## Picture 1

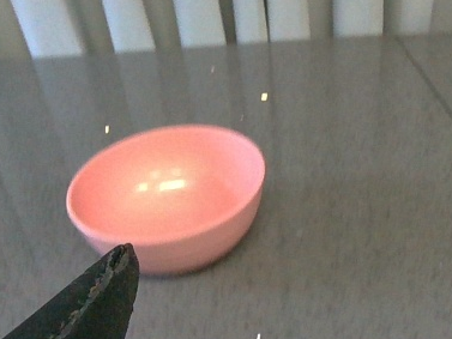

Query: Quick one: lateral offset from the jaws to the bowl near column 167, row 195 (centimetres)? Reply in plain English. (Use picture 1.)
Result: About 9.8 centimeters to the left.
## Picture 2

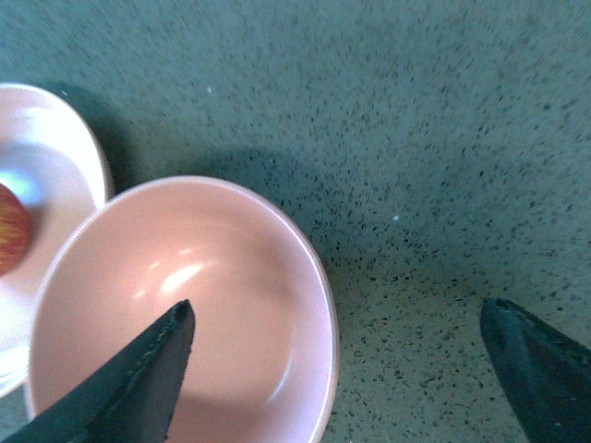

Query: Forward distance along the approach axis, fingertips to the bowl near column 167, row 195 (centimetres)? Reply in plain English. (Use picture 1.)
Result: I'd say 23.9 centimeters.
